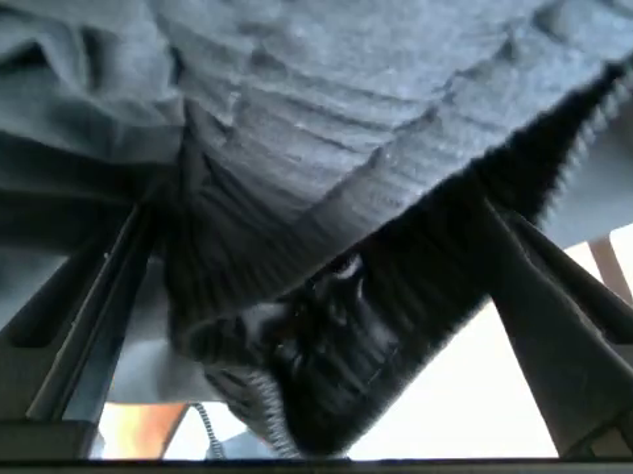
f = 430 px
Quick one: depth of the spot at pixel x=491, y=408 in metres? 1.39
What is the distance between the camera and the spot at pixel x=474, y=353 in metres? 1.42
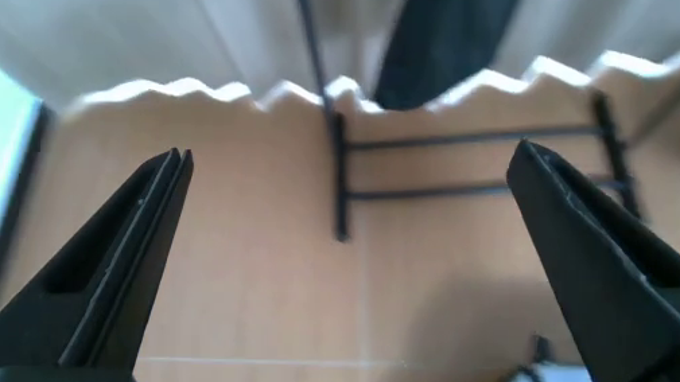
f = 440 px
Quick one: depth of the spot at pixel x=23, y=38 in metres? 1.11
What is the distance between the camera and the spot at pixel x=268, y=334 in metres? 1.16
